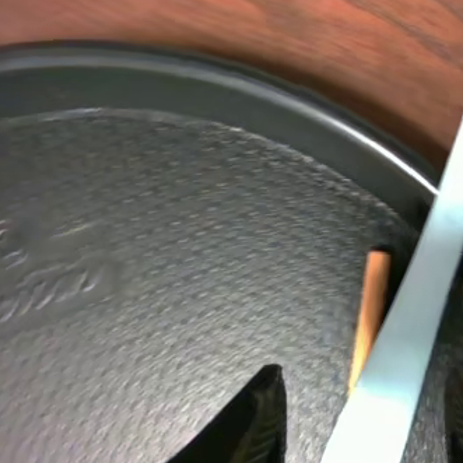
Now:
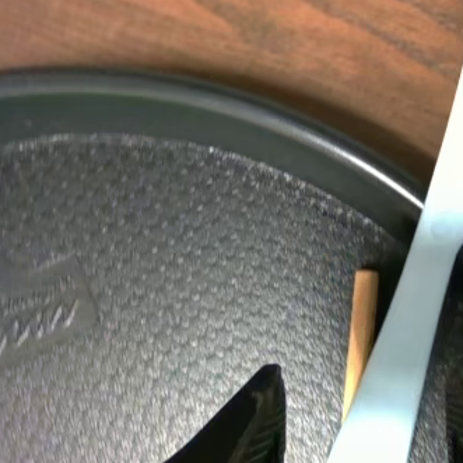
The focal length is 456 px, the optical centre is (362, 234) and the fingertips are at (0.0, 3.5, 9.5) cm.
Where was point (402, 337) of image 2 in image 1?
[410, 318]
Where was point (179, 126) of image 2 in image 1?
[204, 105]
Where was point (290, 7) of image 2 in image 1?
out of view
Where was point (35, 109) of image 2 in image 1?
[66, 82]
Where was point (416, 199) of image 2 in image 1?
[430, 185]
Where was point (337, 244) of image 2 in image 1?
[352, 225]
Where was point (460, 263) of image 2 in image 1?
out of view
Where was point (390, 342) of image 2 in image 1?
[400, 318]
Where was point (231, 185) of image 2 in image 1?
[252, 164]
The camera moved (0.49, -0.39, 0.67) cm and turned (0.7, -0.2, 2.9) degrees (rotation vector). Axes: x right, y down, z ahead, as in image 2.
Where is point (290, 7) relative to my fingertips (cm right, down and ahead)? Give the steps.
Match in image 1: out of view, so can't triangulate
Depth by eye ≈ 15.6 cm
Right of the camera = (x - centre x) * depth / focal length = (290 - 362) * 15.6 / 456 = -2.5 cm
Down from the camera = (y - centre y) * depth / focal length = (7 - 234) * 15.6 / 456 = -7.8 cm
From the fingertips = (right, down, depth) - fingertips = (-2.5, -7.8, 15.6) - (0.0, 3.5, 9.5) = (-2.5, -11.3, 6.1) cm
Between the fingers? no
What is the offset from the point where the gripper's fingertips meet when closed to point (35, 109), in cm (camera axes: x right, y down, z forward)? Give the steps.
Match in image 1: (66, 82)
Lens distortion: small
Without the rotation = (66, 82) rotated by (-0.7, 0.2, -2.9) degrees = (62, 104)
Shift in x = 62 - 35 = 27 px
Pixels from centre = 62 - 362 = -300 px
Depth = (focal length * move right - pixels from centre * move ahead) / shift = (456 * 0.49 - (-300) * 0.67) / 27 = (223.44 - (-201)) / 27 = 424.44 / 27 = 15.7 cm
Right of the camera ≈ -11.4 cm
Down from the camera ≈ -4.4 cm
From the fingertips = (right, down, depth) - fingertips = (-11.4, -4.4, 15.7) - (0.0, 3.5, 9.5) = (-11.4, -7.9, 6.2) cm
Between the fingers? no
